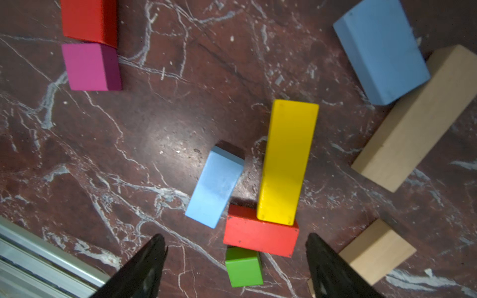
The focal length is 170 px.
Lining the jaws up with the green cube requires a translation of 0.3 inches to the right and 2.8 inches down.
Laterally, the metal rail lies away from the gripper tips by 8.9 inches to the left.
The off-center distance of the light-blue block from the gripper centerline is 0.7 inches to the left.
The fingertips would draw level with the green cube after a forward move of 1.1 inches.
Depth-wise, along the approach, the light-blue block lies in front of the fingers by 1.7 inches.
